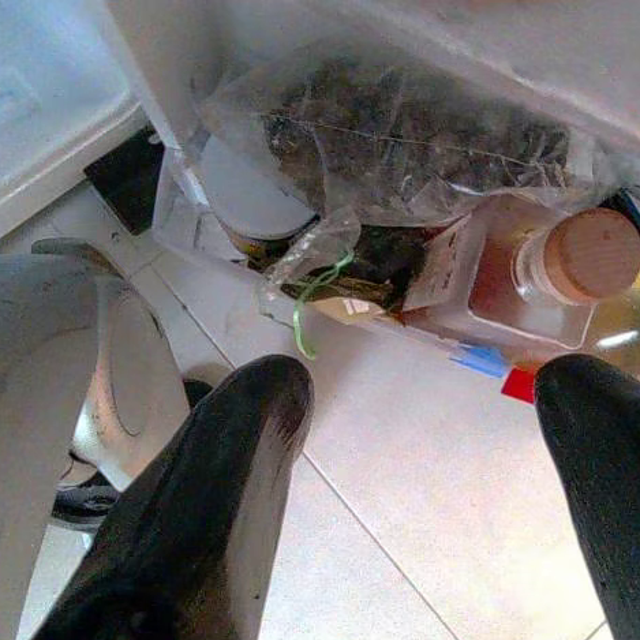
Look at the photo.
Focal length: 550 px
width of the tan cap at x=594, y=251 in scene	3.3cm.
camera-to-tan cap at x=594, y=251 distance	18.9cm.
